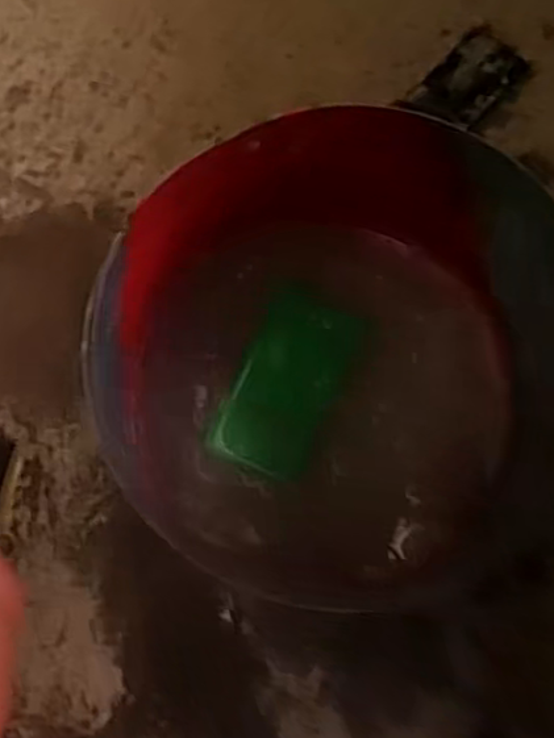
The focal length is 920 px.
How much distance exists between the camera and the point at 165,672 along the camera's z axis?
2.533 ft

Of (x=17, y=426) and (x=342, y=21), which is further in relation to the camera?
(x=342, y=21)

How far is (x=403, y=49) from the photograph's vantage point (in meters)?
0.916

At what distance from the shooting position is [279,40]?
0.924 meters

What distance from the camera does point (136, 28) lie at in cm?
90.6

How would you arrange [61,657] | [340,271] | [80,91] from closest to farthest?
1. [340,271]
2. [61,657]
3. [80,91]

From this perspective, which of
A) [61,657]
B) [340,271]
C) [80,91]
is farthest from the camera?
[80,91]

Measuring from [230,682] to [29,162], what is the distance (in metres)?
0.506

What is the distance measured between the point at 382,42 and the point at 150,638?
2.002 feet

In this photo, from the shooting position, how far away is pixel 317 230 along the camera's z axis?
0.640m

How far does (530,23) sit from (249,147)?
0.515 m

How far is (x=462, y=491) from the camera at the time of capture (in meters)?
0.658

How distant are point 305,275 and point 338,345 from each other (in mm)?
57

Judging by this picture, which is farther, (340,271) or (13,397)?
(13,397)

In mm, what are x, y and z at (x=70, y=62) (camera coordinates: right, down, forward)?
(-205, -305, 892)

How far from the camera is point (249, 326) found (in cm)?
67.3

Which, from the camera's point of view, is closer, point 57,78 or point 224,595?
point 224,595

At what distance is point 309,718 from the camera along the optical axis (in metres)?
0.773

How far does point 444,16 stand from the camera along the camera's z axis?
0.915 m

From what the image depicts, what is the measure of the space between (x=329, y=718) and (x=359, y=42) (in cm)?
63.5

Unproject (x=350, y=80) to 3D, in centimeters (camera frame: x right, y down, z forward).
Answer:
(7.4, -29.0, 91.9)

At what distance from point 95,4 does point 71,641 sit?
61.0 cm

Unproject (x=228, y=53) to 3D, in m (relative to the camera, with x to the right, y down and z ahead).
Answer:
(-0.049, -0.320, 0.918)
